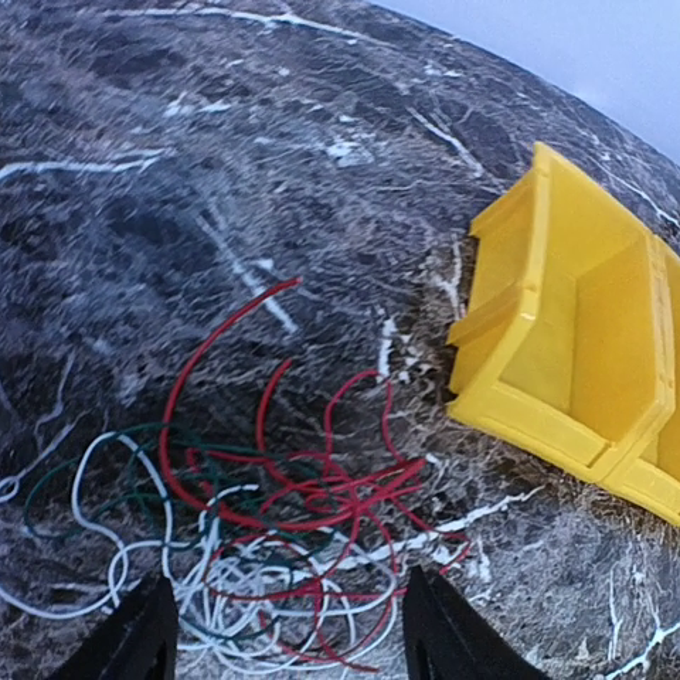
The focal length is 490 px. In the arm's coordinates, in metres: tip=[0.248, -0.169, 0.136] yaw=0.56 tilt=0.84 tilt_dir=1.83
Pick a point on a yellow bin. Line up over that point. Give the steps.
Yellow bin: at (564, 336)
Where the gripper would land: (205, 559)
Error right in the picture: about 0.249 m
Error up in the picture: about 0.130 m
Picture right, in the arm's axes = (cos(yaw), sin(yaw)) = (cos(0.56), sin(0.56)) = (0.847, 0.531)
Picture up, in the arm's axes = (-sin(yaw), cos(yaw)) = (-0.531, 0.847)
Move = error right * picture right + error up * picture up = 0.249 * (0.847, 0.531) + 0.130 * (-0.531, 0.847) = (0.142, 0.242) m
Goal = tip + move = (0.248, -0.169) + (0.142, 0.242) = (0.390, 0.073) m
Length of the move = sqrt(0.142^2 + 0.242^2) = 0.281 m
Lined up already (within 0.02 m)? 0.281 >= 0.02, so no
